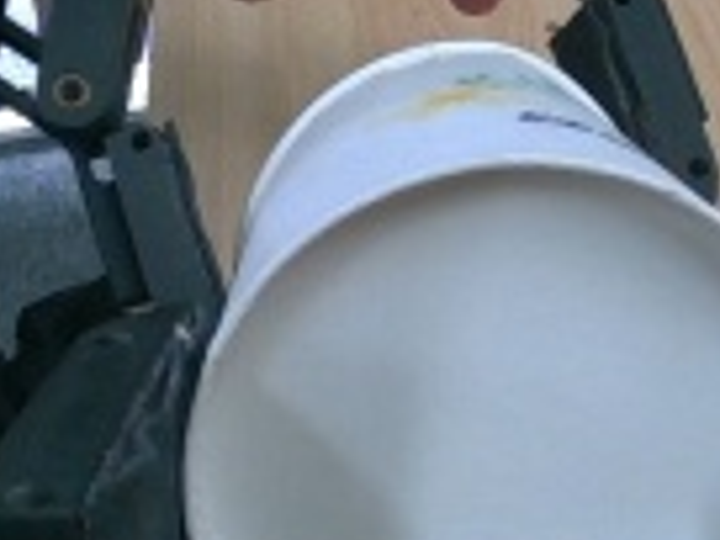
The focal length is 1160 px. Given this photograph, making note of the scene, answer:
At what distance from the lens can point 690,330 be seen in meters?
0.085

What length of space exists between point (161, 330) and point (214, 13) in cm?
29.1

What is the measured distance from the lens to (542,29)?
0.341 meters

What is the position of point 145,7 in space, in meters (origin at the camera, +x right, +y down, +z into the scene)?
(-0.031, -0.037, 0.168)

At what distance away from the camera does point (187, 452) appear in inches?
3.40

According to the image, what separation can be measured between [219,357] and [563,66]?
0.115m

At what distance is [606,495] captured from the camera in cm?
8.8

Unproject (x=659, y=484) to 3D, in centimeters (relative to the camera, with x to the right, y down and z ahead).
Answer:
(2.3, 1.7, 8.7)

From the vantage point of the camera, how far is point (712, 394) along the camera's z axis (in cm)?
8.6

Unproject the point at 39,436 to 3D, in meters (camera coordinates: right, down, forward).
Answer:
(-0.021, 0.011, 0.078)

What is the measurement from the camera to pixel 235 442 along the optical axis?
3.41 inches

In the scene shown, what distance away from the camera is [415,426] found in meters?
0.086

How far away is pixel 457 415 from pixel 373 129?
27mm

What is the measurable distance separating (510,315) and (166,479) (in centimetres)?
2.8

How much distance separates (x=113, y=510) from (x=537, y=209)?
3.6cm

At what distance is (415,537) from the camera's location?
8.8 centimetres

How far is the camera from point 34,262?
4.144 ft

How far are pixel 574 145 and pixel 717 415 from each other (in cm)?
2.3
